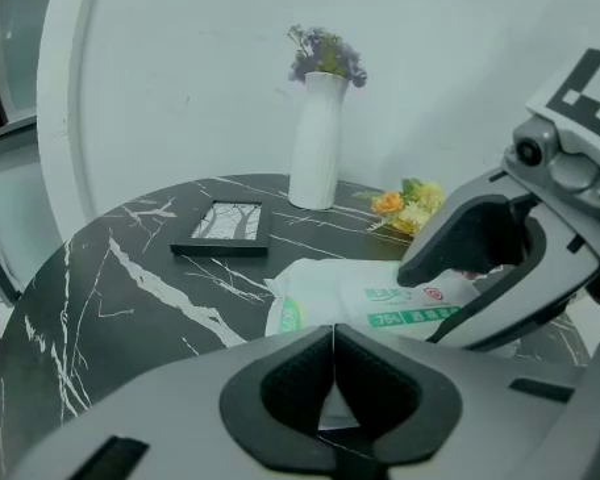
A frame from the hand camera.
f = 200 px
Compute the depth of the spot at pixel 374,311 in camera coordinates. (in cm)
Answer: Roughly 12 centimetres from the viewpoint.
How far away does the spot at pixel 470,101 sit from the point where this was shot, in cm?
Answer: Roughly 34 centimetres from the viewpoint.
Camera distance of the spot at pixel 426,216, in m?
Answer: Maybe 0.27 metres.
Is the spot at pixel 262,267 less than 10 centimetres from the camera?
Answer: No
